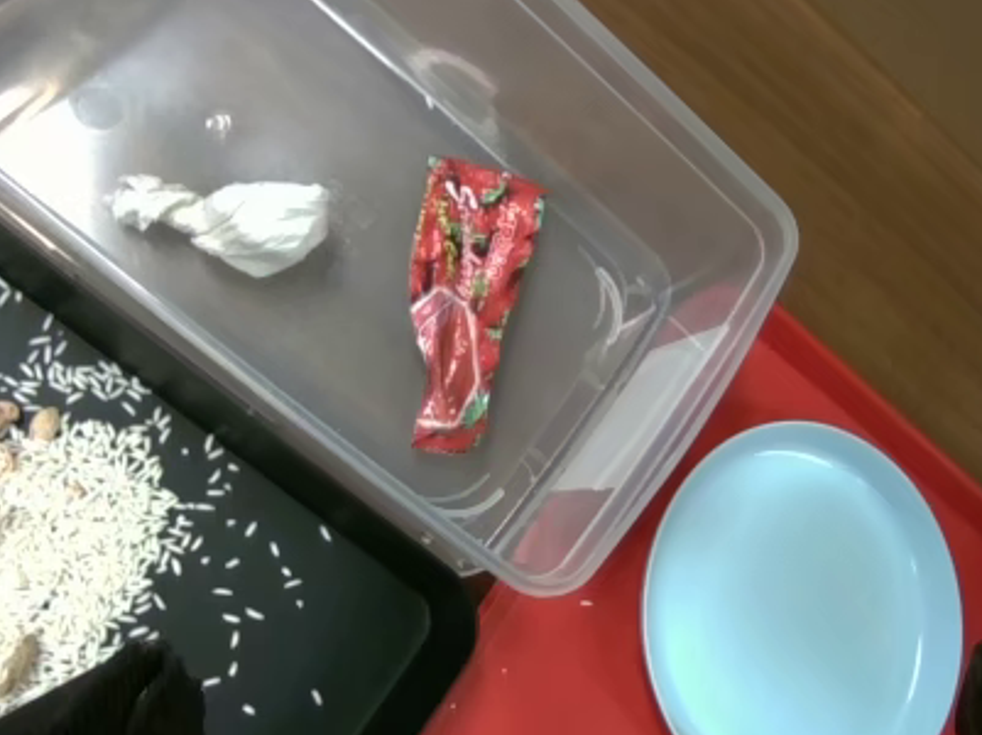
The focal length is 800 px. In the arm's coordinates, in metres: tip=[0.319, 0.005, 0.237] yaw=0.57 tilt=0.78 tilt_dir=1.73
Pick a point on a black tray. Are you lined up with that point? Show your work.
Black tray: at (373, 645)
Going straight down, the gripper lands at: (345, 620)
Gap right in the picture ≈ 0.012 m
Gap up in the picture ≈ -0.010 m
Picture right, in the arm's axes = (cos(yaw), sin(yaw)) = (cos(0.57), sin(0.57)) = (0.842, 0.540)
Picture up, in the arm's axes = (-sin(yaw), cos(yaw)) = (-0.540, 0.842)
Move = gap right × picture right + gap up × picture up = 0.012 × (0.842, 0.540) + (-0.010) × (-0.540, 0.842) = (0.016, -0.002) m
New position = tip + move = (0.319, 0.005) + (0.016, -0.002) = (0.335, 0.003) m
Distance to move = √(0.016² + (-0.002)²) = 0.016 m
Lined up (within 0.02 m)? 0.016 < 0.02, so yes
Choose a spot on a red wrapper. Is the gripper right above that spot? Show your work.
Red wrapper: at (483, 211)
Going straight down, the gripper lands at: (345, 620)
Gap right in the picture ≈ 0.045 m
Gap up in the picture ≈ 0.180 m
Picture right, in the arm's axes = (cos(yaw), sin(yaw)) = (cos(0.57), sin(0.57)) = (0.842, 0.540)
Picture up, in the arm's axes = (-sin(yaw), cos(yaw)) = (-0.540, 0.842)
Move = gap right × picture right + gap up × picture up = 0.045 × (0.842, 0.540) + 0.180 × (-0.540, 0.842) = (-0.059, 0.176) m
New position = tip + move = (0.319, 0.005) + (-0.059, 0.176) = (0.260, 0.181) m
Distance to move = √((-0.059)² + 0.176²) = 0.186 m
Lined up (within 0.02 m)? 0.186 ≥ 0.02, so no
